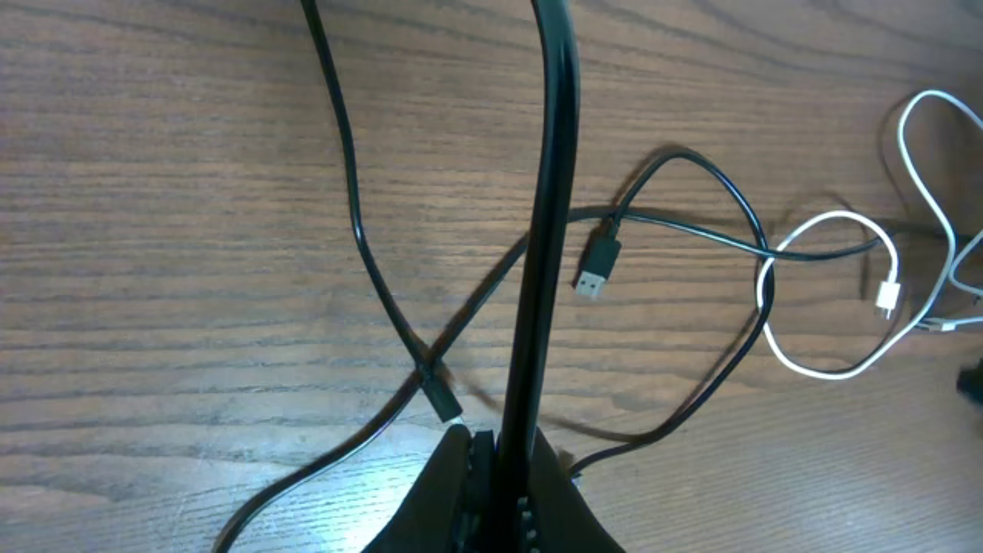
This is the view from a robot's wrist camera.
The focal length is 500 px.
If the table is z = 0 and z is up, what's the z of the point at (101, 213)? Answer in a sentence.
Its height is 0 millimeters.

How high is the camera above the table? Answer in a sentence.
It's 242 millimeters up.

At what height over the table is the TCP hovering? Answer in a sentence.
I'd estimate 153 millimeters.

